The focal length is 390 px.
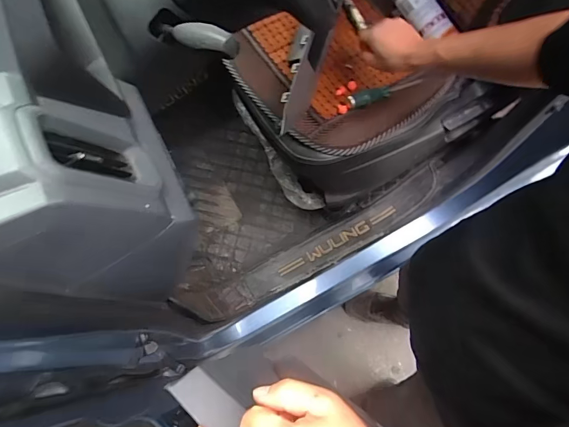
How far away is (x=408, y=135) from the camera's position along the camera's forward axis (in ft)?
2.37

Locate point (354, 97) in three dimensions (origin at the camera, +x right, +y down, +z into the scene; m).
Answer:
(0.127, -0.212, 0.705)

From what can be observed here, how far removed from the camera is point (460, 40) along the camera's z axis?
0.55m

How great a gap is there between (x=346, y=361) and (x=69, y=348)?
1.06 metres

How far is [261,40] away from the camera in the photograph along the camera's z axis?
2.522ft

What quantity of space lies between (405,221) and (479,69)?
47.7cm

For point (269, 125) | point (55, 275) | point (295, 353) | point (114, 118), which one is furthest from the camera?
point (295, 353)

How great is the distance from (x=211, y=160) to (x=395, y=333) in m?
0.85

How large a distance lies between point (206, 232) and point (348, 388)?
0.71 meters

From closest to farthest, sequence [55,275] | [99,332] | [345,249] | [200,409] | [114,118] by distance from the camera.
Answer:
[200,409]
[55,275]
[114,118]
[99,332]
[345,249]

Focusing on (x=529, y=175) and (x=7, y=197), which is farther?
(x=529, y=175)

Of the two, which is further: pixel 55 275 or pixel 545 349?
pixel 55 275

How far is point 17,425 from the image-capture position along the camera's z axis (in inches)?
9.21

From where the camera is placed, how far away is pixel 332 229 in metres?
0.95

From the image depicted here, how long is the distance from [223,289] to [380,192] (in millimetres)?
452

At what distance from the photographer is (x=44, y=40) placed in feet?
1.06

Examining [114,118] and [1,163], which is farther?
[114,118]

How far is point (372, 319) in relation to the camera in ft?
4.31

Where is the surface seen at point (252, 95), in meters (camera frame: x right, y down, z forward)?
(-0.059, -0.218, 0.720)

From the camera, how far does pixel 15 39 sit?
1.029 ft

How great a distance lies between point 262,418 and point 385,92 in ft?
2.10

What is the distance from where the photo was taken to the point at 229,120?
3.569 ft

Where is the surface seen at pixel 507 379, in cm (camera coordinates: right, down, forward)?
(19.1, 14.2, 33.2)
